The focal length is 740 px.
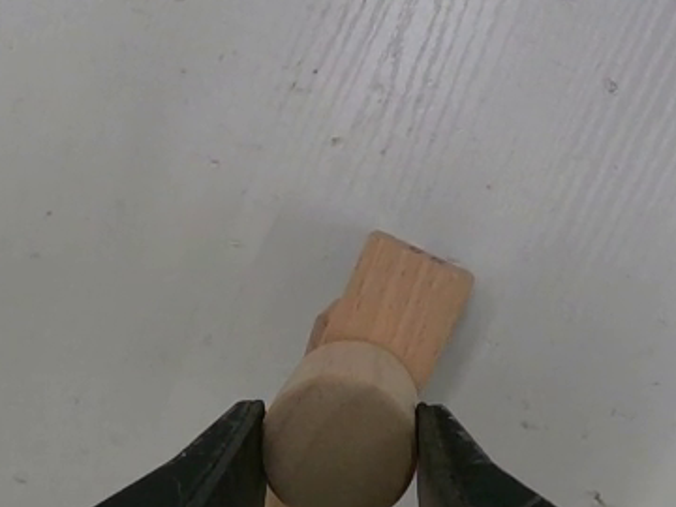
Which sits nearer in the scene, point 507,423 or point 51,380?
point 507,423

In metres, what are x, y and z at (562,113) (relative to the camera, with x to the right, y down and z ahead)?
(0.066, -0.040, 0.217)

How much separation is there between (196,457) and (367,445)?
1.45 inches

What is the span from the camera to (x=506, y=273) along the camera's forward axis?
0.224 metres

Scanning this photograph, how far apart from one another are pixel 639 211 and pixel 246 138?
121mm

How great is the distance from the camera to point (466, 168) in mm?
223

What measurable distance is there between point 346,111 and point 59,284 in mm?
111

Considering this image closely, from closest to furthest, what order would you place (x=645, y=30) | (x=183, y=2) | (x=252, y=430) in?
(x=252, y=430) < (x=645, y=30) < (x=183, y=2)

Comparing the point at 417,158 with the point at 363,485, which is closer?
the point at 363,485

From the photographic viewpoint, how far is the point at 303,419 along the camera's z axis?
0.136 meters

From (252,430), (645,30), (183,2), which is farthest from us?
(183,2)

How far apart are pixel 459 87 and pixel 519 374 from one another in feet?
0.292

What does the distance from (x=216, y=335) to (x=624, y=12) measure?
0.512 ft

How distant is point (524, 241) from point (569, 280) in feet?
0.060

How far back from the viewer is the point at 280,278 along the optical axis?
0.774 ft

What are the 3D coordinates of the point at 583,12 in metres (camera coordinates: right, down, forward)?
(0.070, -0.068, 0.214)

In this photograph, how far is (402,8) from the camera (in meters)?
0.223

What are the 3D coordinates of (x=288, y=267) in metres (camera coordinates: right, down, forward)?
(-0.016, 0.005, 0.235)

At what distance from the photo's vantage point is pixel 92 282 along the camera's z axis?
0.247 metres

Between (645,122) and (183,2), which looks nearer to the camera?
(645,122)

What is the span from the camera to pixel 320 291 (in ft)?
0.768

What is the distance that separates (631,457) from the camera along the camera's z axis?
0.222 metres

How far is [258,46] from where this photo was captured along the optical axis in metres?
0.231
